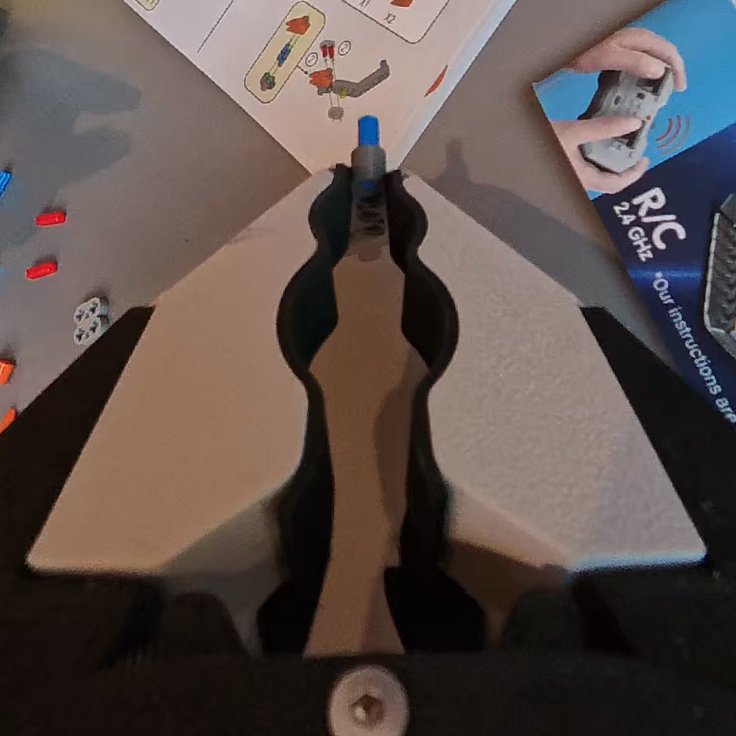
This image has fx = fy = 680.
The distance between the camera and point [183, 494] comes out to 7.4 cm.
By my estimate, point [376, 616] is 17.9 cm from the camera.
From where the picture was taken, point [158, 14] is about 24.4 cm away.
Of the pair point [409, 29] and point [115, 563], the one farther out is point [409, 29].
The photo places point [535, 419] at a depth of 8.1 cm.
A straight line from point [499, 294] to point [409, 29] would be 12.5 cm long.
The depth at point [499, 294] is 9.7 cm.
